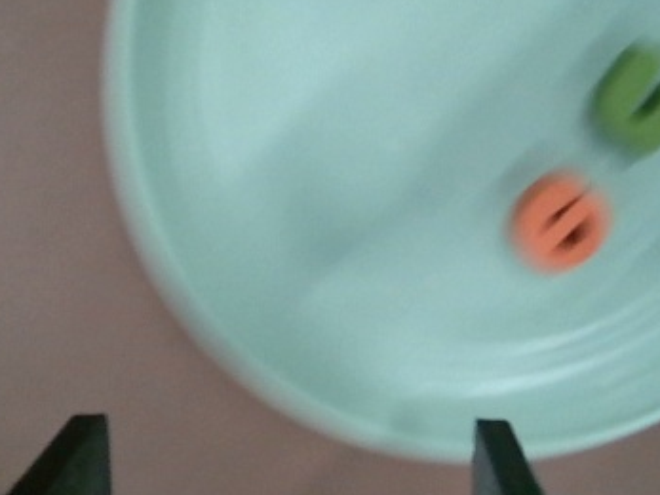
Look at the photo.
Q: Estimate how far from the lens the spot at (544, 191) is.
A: 8.0 in
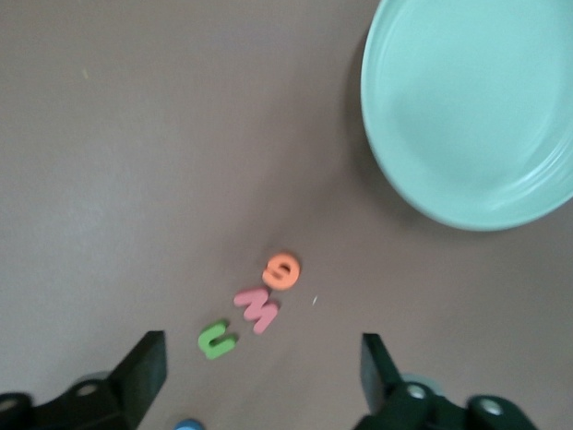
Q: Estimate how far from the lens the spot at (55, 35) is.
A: 8.9 in
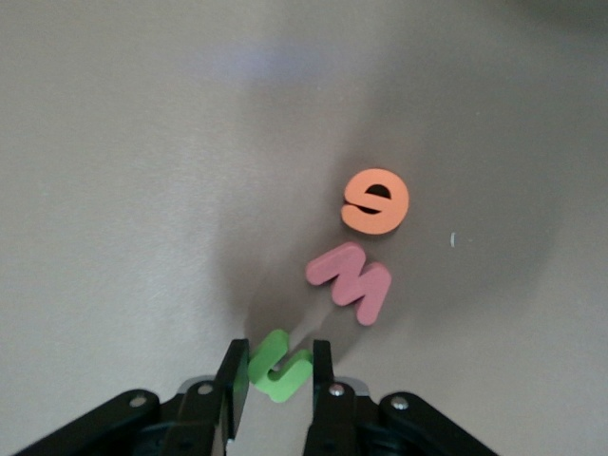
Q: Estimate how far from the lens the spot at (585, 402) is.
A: 6.6 in
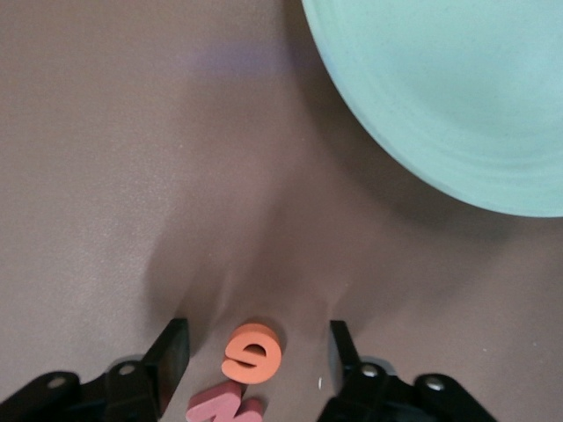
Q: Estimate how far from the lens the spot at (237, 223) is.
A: 5.8 in
